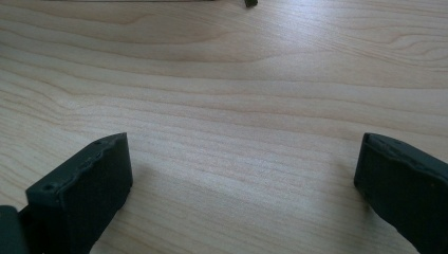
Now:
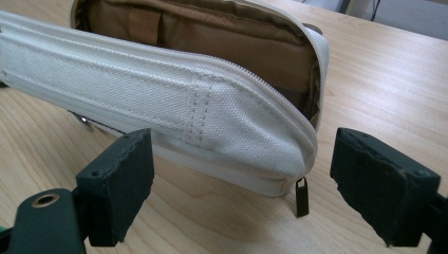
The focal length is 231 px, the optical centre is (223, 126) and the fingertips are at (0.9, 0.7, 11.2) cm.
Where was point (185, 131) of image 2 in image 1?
out of view
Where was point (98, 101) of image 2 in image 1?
out of view
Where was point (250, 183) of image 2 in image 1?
out of view
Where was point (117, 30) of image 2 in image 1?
out of view
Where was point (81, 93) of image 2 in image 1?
out of view
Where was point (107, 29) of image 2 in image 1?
out of view
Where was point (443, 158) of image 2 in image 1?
out of view
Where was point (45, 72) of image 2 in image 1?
out of view
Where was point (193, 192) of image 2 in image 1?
[123, 20]
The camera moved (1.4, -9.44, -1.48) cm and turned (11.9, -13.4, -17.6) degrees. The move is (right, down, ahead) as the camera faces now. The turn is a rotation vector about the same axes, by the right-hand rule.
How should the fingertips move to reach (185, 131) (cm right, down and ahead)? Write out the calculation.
Match in image 1: out of view, so can't triangulate
Depth by eye ~ 9.6 cm
Right of the camera = (x - centre x) * depth / focal length = (185 - 223) * 9.6 / 231 = -1.6 cm
Down from the camera = (y - centre y) * depth / focal length = (131 - 126) * 9.6 / 231 = 0.2 cm
From the fingertips = (right, down, depth) - fingertips = (-1.6, 0.2, 9.6) - (0.9, 0.7, 11.2) = (-2.5, -0.5, -1.6) cm
Between the fingers? maybe
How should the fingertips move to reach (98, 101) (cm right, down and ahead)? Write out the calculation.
Match in image 1: out of view, so can't triangulate
Depth by eye ~ 11.3 cm
Right of the camera = (x - centre x) * depth / focal length = (98 - 223) * 11.3 / 231 = -6.1 cm
Down from the camera = (y - centre y) * depth / focal length = (101 - 126) * 11.3 / 231 = -1.2 cm
From the fingertips = (right, down, depth) - fingertips = (-6.1, -1.2, 11.3) - (0.9, 0.7, 11.2) = (-7.0, -1.9, 0.1) cm
Between the fingers? no
